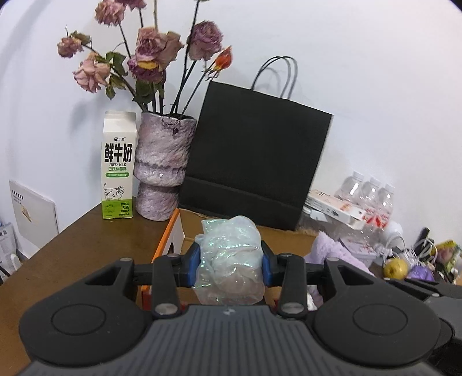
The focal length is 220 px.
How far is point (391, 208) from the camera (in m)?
0.490
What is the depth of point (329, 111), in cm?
46.7
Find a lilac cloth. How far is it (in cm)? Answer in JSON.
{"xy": [324, 247], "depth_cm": 19.9}
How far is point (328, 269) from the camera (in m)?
0.088
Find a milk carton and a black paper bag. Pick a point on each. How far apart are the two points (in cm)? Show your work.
Milk carton: pixel (119, 131), depth: about 37.6 cm
Black paper bag: pixel (257, 145), depth: about 40.7 cm
Difference across the image: about 27.4 cm
Depth difference = 40.7 - 37.6 = 3.1 cm
Distance = sqrt(difference across the image^2 + depth difference^2) = sqrt(27.4^2 + 3.1^2) = 27.6 cm
